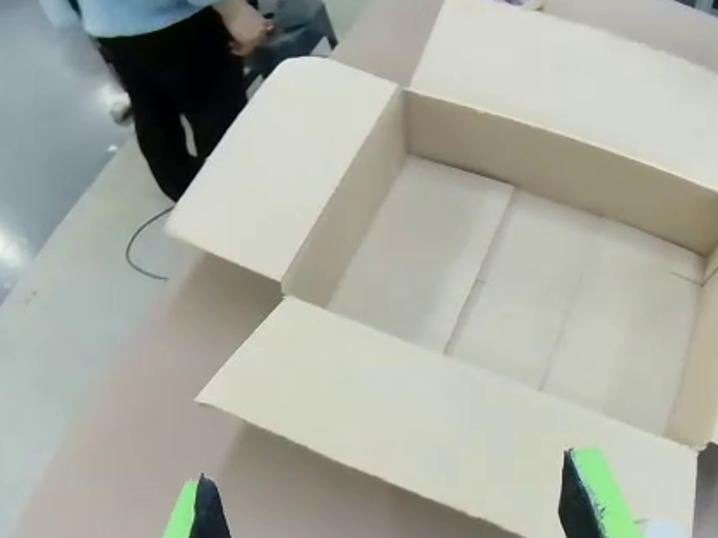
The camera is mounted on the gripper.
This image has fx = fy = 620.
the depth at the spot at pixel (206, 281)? 619 mm
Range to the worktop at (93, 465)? 529 mm
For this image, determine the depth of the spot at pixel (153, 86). 1234 mm
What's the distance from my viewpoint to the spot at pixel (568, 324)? 563 mm
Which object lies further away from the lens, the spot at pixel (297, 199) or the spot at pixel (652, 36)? the spot at pixel (652, 36)
